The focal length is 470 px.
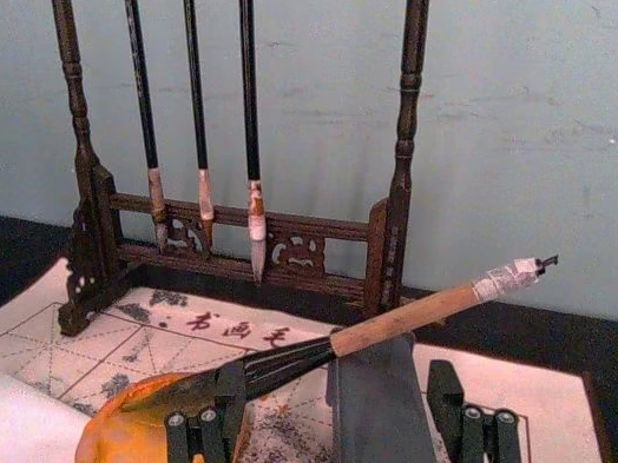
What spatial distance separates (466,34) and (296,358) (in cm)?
27.8

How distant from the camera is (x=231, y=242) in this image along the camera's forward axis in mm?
521

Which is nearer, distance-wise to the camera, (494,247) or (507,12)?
(507,12)

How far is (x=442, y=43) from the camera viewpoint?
0.365 metres

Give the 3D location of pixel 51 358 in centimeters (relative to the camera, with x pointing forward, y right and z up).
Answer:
(36.2, -20.0, -9.9)

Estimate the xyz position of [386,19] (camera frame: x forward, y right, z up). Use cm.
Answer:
(37.3, 6.3, 17.2)

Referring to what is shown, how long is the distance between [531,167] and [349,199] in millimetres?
162

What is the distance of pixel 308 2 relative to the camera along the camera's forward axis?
15.32 inches

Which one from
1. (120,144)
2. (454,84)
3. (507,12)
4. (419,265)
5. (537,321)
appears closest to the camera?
(507,12)

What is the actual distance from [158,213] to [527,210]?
0.305m

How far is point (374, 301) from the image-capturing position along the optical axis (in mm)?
327

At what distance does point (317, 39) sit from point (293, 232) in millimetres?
178

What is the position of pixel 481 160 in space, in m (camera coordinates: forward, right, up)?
(0.391, 0.147, 0.060)

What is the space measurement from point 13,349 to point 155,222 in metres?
0.157

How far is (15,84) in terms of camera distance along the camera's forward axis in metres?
0.541

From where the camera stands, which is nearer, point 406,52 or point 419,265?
point 406,52

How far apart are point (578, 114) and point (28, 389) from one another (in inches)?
17.70

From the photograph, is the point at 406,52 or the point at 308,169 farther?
the point at 308,169

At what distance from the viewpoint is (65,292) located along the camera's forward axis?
0.446 meters

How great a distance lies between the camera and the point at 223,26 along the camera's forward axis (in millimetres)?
423

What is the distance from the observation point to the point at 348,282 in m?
0.345

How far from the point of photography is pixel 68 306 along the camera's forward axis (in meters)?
0.383

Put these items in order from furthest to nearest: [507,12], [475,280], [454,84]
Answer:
[454,84]
[507,12]
[475,280]
